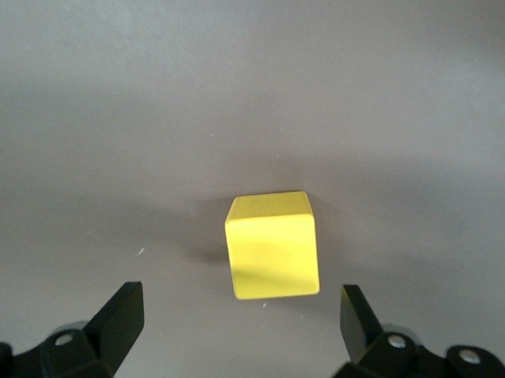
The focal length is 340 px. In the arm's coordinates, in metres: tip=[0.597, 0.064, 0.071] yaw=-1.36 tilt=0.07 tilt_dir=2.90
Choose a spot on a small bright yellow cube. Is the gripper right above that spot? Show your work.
Small bright yellow cube: pixel (273, 244)
Going straight down, the gripper lands at: (249, 266)
Offset right in the image: about 0.014 m
Offset up in the image: about 0.013 m
Image right, in the arm's axes = (cos(yaw), sin(yaw)) = (cos(-1.36), sin(-1.36)) = (0.209, -0.978)
Image up, in the arm's axes = (-sin(yaw), cos(yaw)) = (0.978, 0.209)
Move = offset right * image right + offset up * image up = 0.014 * (0.209, -0.978) + 0.013 * (0.978, 0.209) = (0.016, -0.011) m
New position = tip + move = (0.597, 0.064) + (0.016, -0.011) = (0.613, 0.053) m
Distance to move = sqrt(0.016^2 + (-0.011)^2) = 0.019 m
Lined up (within 0.02 m)? 0.019 < 0.02, so yes
